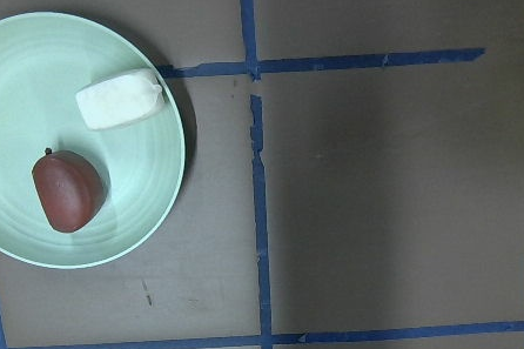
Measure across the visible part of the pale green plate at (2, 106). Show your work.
Real span ≈ 19.8 cm
Opposite edges: (55, 13), (55, 267)
Span in the image = 267 − 13 = 254 px
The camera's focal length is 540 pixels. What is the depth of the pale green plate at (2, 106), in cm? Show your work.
Distance from the camera = focal length × real span / span in the image = 540 × 19.8 / 254 = 42.1 cm
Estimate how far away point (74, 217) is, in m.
0.42
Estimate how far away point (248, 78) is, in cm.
43.8
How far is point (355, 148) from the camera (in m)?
0.45
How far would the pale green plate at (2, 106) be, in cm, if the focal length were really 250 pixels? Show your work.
Distance from the camera = focal length × real span / span in the image = 250 × 19.8 / 254 = 19.5 cm
